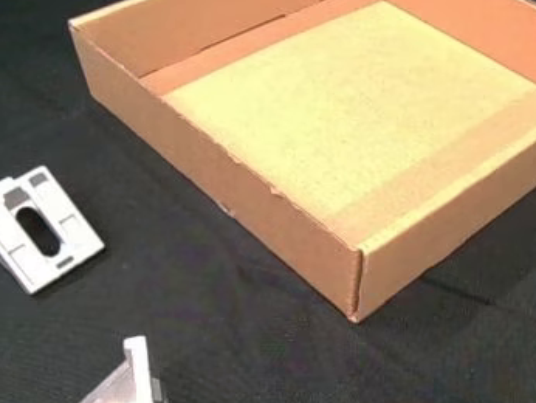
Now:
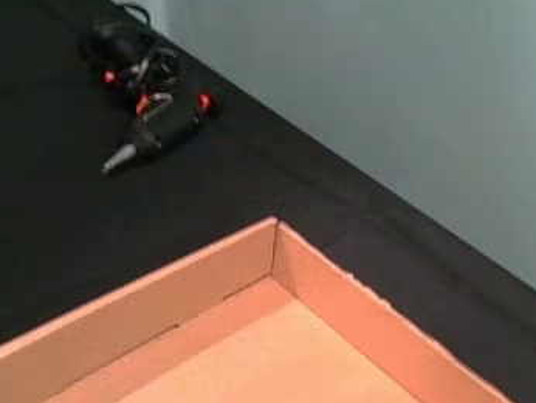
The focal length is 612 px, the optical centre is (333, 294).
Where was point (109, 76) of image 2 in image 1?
out of view
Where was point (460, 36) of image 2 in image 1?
out of view
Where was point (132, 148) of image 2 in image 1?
out of view
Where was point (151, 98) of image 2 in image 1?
out of view
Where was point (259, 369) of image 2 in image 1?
[356, 40]
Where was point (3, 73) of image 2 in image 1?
out of view
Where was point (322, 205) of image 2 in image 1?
out of view
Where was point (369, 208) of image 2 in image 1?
out of view
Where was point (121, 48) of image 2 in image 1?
out of view
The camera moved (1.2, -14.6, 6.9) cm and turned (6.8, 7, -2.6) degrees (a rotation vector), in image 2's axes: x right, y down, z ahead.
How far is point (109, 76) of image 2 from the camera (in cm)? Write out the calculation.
Same point in image 1: out of view, so can't triangulate
Estimated depth ~ 43.0 cm
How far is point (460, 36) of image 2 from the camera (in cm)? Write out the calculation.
Same point in image 1: out of view, so can't triangulate
Estimated depth ~ 65.4 cm
